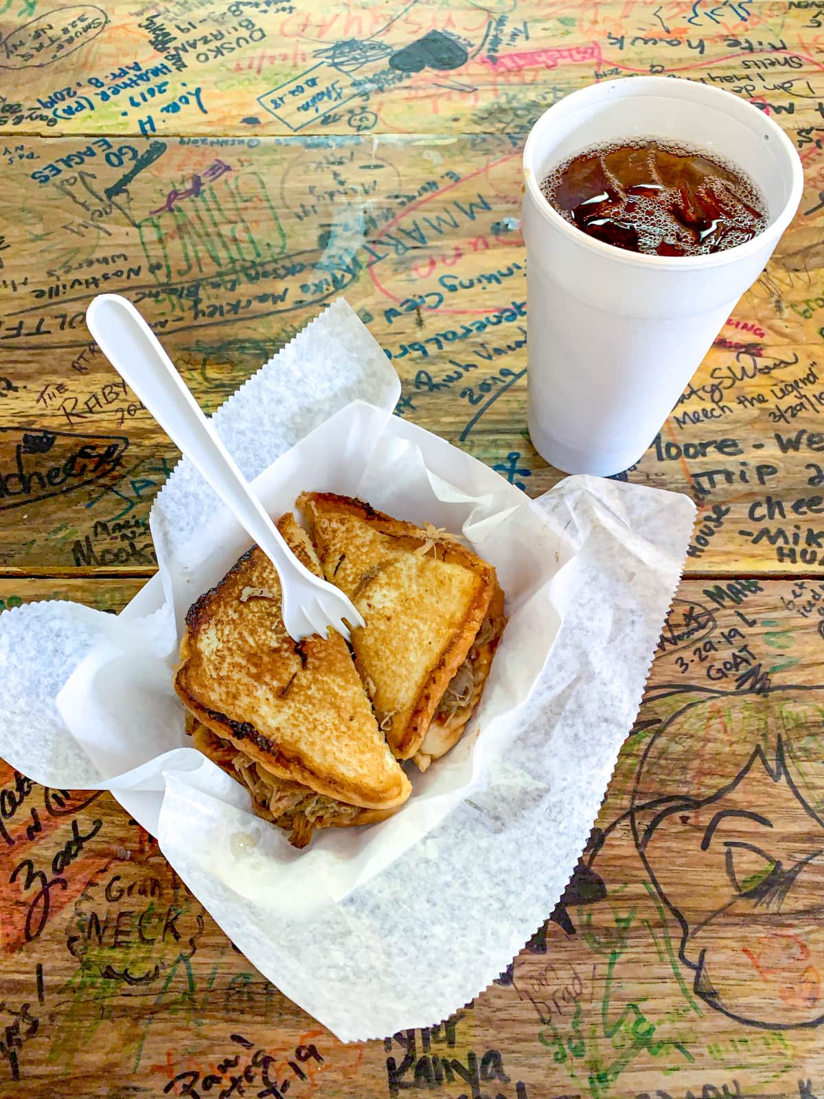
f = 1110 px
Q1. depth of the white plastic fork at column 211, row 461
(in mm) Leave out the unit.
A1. 390

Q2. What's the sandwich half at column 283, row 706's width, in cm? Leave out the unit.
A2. 6.8

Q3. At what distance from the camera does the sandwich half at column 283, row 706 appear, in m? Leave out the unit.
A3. 0.440

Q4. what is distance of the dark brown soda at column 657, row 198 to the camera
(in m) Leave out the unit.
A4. 0.441

